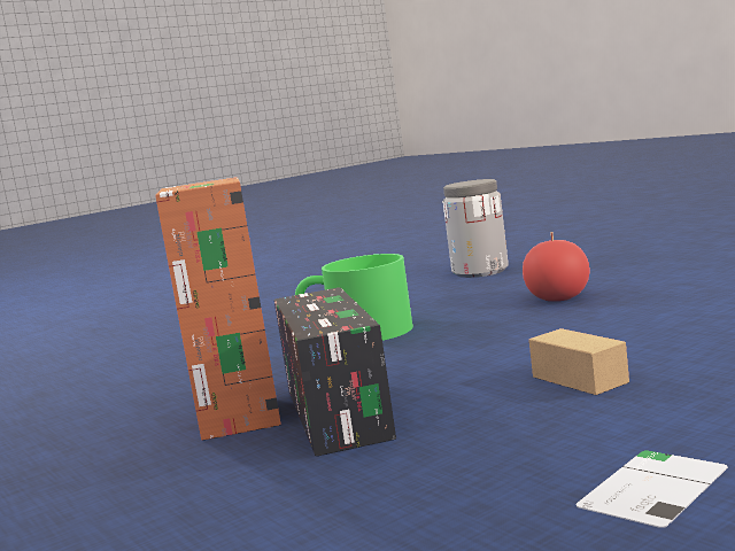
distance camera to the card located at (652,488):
0.497 m
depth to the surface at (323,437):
0.617 m
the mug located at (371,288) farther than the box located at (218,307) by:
0.228 m
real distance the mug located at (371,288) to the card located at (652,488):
0.446 m
